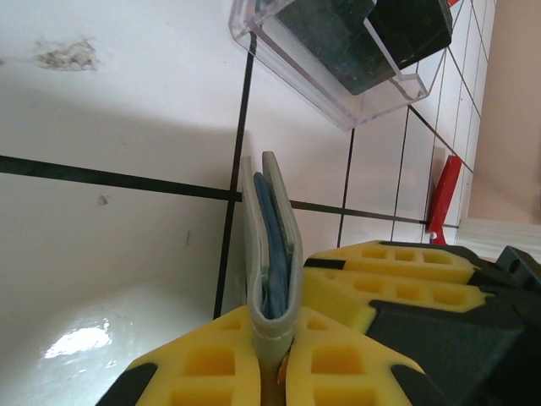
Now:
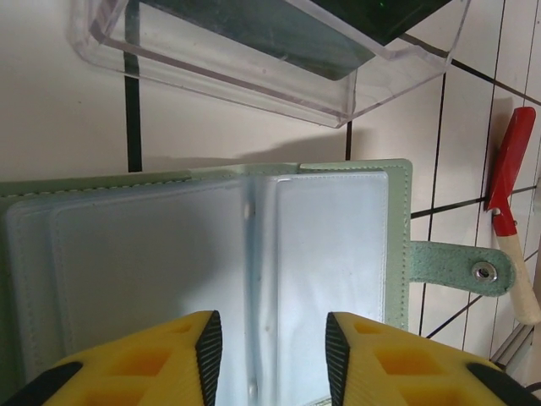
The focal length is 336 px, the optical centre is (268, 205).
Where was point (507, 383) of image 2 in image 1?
on the gripper
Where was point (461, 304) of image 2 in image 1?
hidden
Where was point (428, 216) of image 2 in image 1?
[391, 222]
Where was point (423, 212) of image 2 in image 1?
[389, 217]
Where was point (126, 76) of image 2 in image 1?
[249, 53]
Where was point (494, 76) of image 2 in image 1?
[435, 128]
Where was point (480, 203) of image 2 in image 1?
[423, 225]
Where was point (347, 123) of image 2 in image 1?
[352, 129]
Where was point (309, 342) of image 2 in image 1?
hidden
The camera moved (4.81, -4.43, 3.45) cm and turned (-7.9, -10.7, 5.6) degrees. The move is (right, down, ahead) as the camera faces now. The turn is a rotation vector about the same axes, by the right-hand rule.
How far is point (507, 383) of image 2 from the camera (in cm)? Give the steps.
In image 1: it moves with the camera, so can't triangulate
Depth ≈ 5.7 cm
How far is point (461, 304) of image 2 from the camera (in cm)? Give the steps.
In image 1: hidden, so can't triangulate
Depth ≈ 29.6 cm
